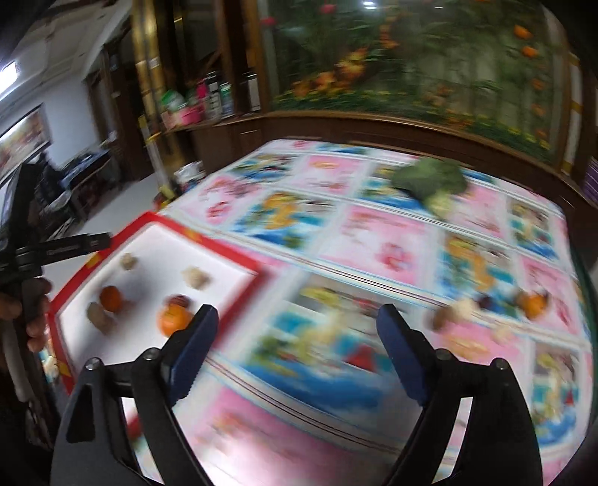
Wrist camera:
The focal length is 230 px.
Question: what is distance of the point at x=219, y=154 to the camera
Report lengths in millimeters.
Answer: Close to 1433 mm.

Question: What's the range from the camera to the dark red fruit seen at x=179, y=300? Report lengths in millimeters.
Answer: 209 mm from the camera.

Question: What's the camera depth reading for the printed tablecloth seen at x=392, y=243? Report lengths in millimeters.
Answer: 268 mm from the camera.

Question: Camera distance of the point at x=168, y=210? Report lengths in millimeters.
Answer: Maybe 372 mm.

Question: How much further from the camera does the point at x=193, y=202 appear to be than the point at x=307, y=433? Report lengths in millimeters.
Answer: 261 mm behind.

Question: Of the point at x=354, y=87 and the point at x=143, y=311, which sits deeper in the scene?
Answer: The farther one is the point at x=354, y=87.

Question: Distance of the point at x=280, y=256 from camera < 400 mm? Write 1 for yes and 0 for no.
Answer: 1

